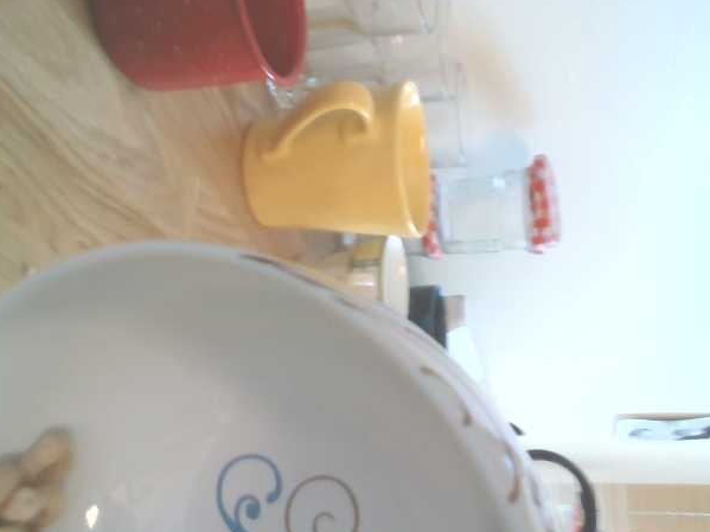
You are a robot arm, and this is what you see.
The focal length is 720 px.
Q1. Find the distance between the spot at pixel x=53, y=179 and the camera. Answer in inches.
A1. roughly 12.0 inches

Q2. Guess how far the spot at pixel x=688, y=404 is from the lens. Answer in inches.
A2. roughly 43.5 inches

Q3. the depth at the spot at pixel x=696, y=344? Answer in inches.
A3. roughly 37.6 inches

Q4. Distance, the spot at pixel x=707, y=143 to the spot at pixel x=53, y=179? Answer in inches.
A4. roughly 22.8 inches

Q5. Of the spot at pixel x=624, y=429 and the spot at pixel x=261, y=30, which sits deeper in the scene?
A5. the spot at pixel x=624, y=429

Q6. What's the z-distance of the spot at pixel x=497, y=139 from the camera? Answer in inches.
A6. roughly 26.7 inches

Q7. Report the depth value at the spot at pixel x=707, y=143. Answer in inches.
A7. roughly 26.1 inches

